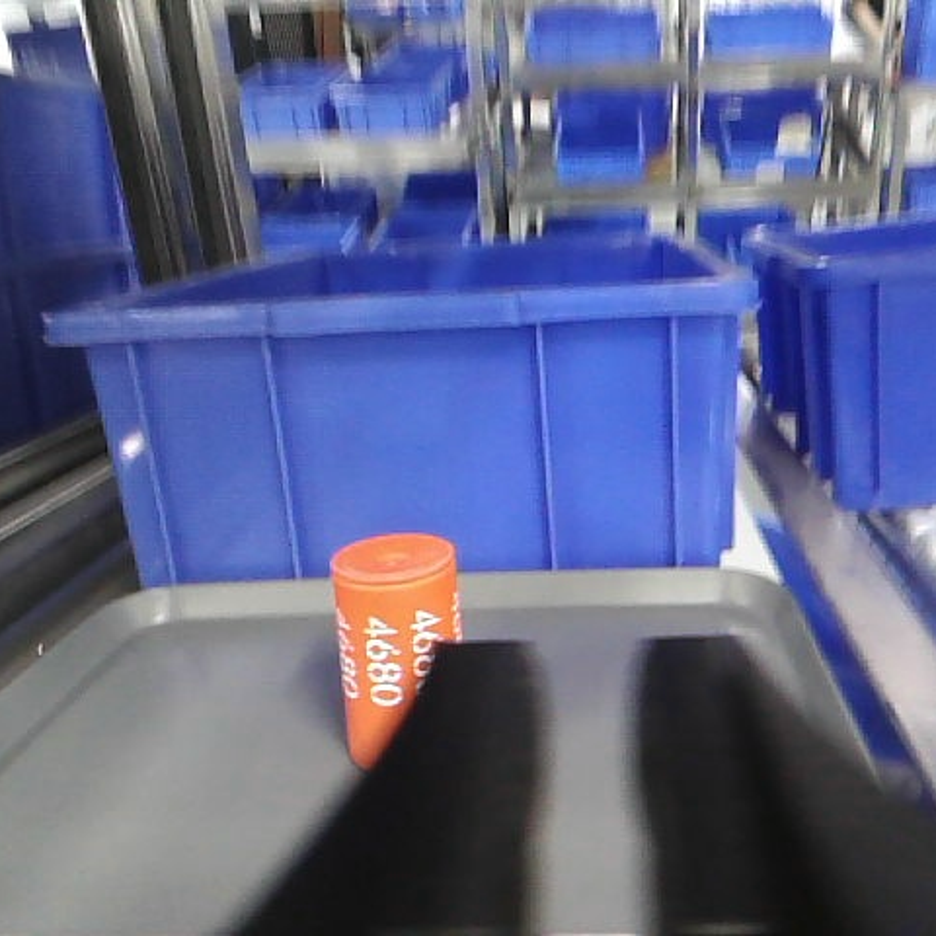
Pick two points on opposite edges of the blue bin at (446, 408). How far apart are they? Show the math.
True size ≈ 32.8 cm
Opposite edges: (103, 422), (735, 398)
Size in the image = √((735 − 103)² + (422 − 398)²) = 632 px
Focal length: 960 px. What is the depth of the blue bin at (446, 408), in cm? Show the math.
Distance = focal length × true size / size in the image = 960 × 32.8 / 632 = 49.8 cm
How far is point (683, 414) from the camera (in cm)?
49.7
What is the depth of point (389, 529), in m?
0.522
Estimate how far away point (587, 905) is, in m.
0.301
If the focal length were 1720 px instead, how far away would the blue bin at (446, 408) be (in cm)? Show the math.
Distance = focal length × true size / size in the image = 1720 × 32.8 / 632 = 89.3 cm
